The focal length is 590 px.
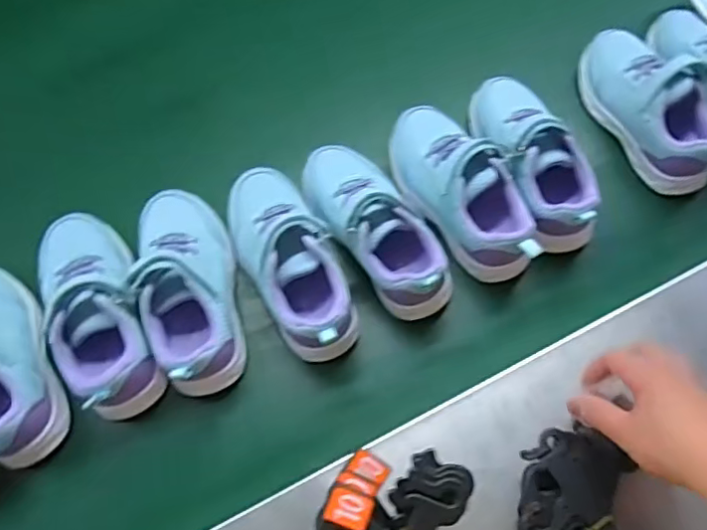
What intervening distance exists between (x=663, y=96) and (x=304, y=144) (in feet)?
2.10

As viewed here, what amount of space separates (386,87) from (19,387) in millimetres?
775

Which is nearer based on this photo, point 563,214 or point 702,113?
point 563,214

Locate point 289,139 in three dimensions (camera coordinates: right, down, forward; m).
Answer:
(-0.111, -0.220, 1.044)

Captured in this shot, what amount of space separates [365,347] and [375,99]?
2.070 ft

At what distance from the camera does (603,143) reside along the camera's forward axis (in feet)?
1.98

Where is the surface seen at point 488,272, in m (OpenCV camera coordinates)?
(0.125, 0.007, 0.532)

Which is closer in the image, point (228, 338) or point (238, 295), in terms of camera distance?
point (228, 338)

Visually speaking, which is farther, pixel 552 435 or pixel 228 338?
pixel 228 338

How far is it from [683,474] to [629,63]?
421 millimetres

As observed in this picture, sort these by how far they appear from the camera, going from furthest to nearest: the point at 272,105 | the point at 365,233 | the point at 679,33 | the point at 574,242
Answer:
the point at 272,105
the point at 679,33
the point at 574,242
the point at 365,233

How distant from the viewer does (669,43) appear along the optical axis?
2.010 feet

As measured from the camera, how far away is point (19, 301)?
0.53m

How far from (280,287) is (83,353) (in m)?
0.17

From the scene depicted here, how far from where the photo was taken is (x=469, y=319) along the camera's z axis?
56.0 cm

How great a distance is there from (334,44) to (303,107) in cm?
11.9

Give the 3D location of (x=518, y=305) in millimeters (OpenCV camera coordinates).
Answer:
(161, 40, 562)

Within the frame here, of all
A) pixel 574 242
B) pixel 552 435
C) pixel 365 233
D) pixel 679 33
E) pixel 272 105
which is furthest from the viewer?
pixel 272 105

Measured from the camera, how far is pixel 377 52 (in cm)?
102.5

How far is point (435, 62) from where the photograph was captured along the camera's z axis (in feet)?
3.35

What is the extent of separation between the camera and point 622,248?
0.55 m

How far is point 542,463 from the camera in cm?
42.6

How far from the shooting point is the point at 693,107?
55.6cm
